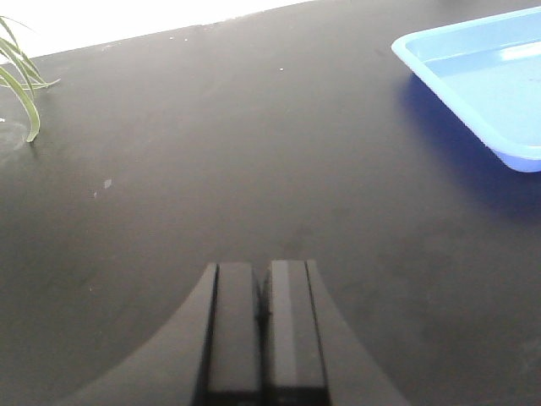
Quick one: point column 312, row 275 or point column 337, row 240, which is farther out from the camera?
point column 337, row 240
From the camera's viewpoint, is point column 384, row 319 closer in than point column 114, row 139?
Yes.
How far is point column 114, row 139 located from point column 384, row 319? [inches] A rough figure will do. Leave out the unit.
14
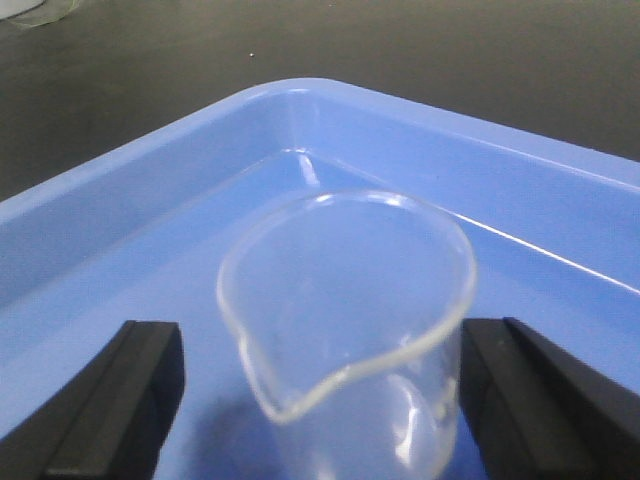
Quick one: point column 207, row 173 or point column 503, row 276, which is farther out from the camera?
point column 207, row 173
From the camera's viewpoint, is point column 608, row 111 closer in than point column 115, row 198?
No.
How far is point column 207, row 173 located from point column 608, row 111? [inches] A rough figure will do. Leave out the unit.
8
